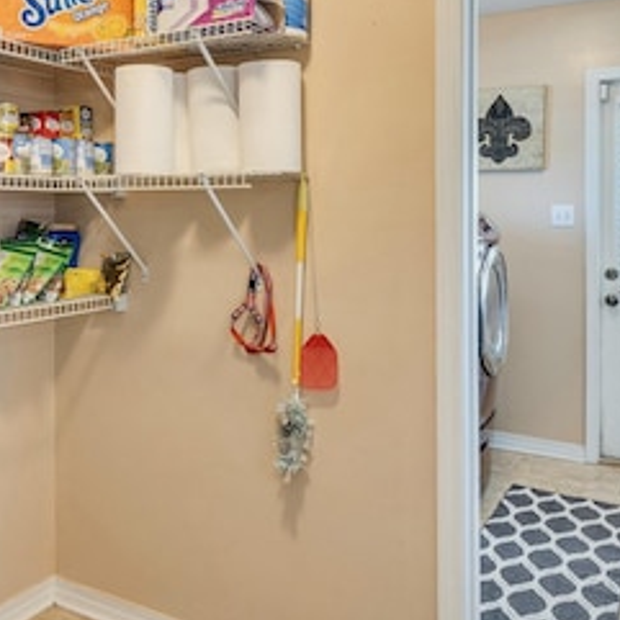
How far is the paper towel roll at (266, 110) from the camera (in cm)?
189.0
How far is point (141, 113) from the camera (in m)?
1.988
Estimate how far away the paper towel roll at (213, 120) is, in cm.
199.8
